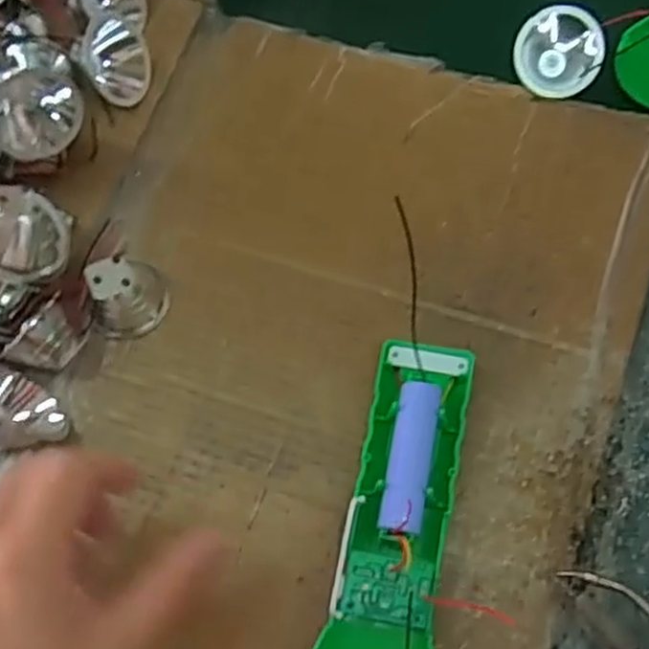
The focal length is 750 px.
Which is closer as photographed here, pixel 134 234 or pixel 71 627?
pixel 71 627

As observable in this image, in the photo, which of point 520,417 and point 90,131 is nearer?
point 520,417

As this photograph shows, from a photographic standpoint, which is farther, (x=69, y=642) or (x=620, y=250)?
(x=620, y=250)

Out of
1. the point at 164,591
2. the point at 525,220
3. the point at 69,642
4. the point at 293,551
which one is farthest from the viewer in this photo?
the point at 525,220

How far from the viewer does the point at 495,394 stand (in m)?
0.341

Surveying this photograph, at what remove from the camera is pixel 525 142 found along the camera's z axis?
38.3cm

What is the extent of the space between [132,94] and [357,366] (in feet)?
0.616

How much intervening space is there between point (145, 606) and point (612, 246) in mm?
263

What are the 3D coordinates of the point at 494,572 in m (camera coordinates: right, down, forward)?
(0.074, 0.108, 0.313)

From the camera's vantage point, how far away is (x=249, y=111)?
0.410 meters

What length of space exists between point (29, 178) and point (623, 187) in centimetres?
28.9

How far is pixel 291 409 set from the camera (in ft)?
1.150

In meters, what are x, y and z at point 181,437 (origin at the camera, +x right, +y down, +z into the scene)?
(-0.067, 0.054, 0.349)

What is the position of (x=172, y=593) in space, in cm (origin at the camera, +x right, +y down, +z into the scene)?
(-5.6, 9.9, 26.7)

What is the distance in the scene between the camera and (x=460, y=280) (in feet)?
1.198

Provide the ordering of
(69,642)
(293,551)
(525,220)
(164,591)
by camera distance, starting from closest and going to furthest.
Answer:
(69,642) → (164,591) → (293,551) → (525,220)

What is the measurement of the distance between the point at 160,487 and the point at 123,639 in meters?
0.096

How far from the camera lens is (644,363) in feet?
1.127

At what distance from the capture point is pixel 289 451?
1.125 feet

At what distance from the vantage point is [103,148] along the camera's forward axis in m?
0.401

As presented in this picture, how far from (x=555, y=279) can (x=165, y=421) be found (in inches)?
7.78

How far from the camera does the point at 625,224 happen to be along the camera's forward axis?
36.2cm

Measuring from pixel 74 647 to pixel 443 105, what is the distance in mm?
303
